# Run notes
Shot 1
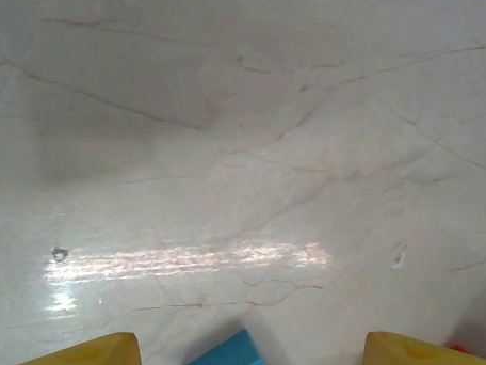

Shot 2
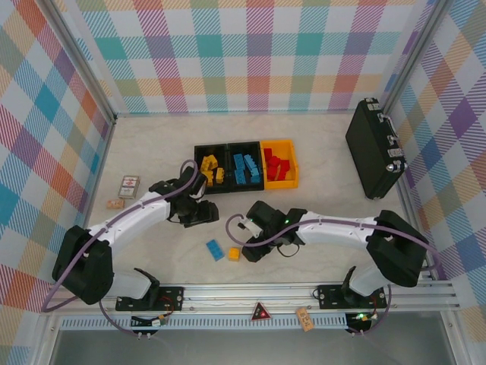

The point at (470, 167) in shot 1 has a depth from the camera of 17.9 centimetres.
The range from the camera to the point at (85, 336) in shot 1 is 14.9 centimetres.
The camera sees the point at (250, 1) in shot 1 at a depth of 13.3 centimetres.
